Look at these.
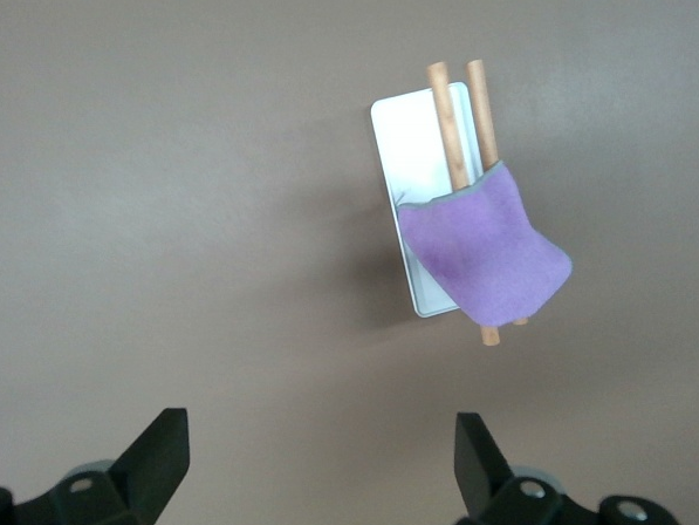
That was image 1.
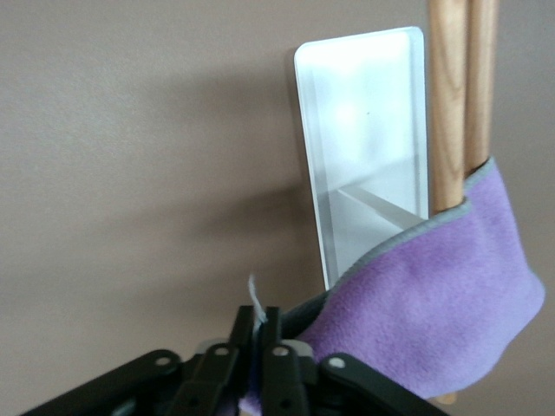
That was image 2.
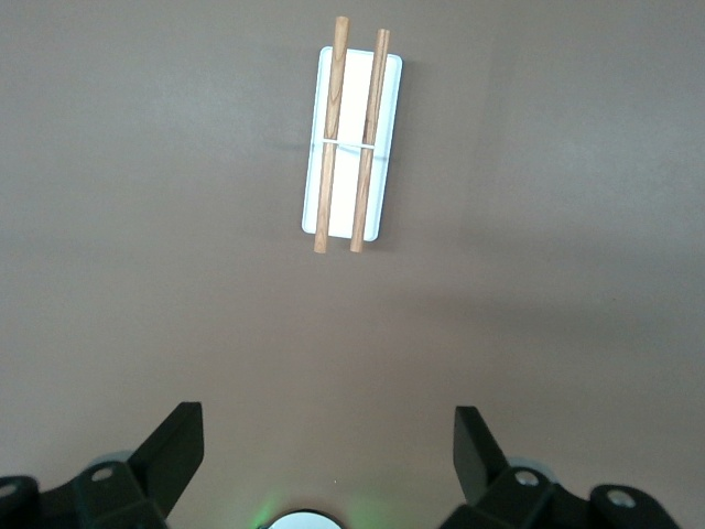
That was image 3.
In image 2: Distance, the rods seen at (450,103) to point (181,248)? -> 22.3 centimetres.
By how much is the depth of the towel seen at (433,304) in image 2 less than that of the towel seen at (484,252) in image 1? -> 20.7 centimetres.
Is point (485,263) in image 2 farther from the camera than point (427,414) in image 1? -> No.
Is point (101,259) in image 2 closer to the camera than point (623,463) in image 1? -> Yes.
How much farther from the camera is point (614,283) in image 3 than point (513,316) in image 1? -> 20.8 centimetres.
